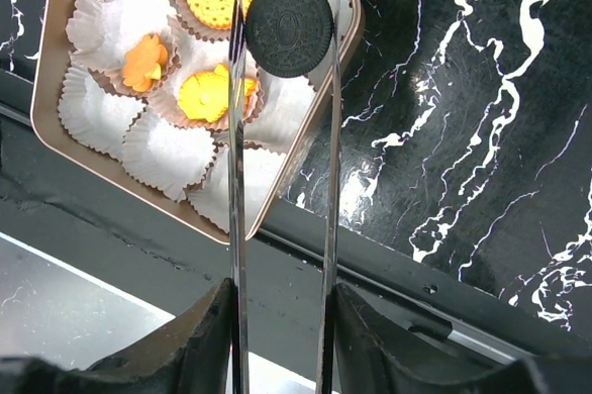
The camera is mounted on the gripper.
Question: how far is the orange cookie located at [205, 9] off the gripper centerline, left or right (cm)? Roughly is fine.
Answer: From here, 5 cm left.

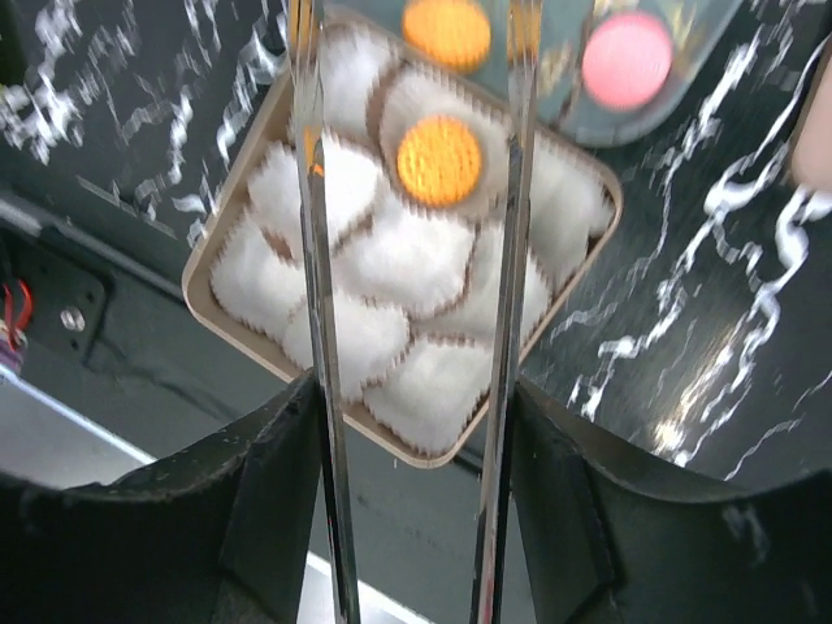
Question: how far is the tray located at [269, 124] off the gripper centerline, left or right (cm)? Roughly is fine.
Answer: From here, 8 cm left.

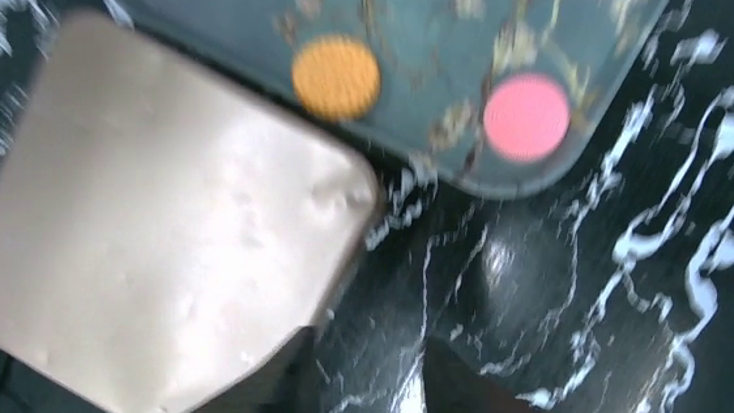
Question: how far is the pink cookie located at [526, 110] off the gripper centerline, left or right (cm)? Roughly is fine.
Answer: From here, 9 cm right.

